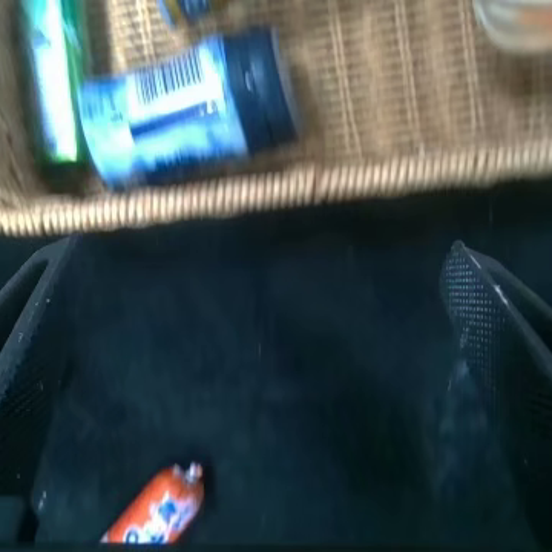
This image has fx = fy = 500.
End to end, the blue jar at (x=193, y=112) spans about 7.9 centimeters.
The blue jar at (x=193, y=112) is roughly 4.1 centimeters across.
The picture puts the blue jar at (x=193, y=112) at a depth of 18.5 centimeters.
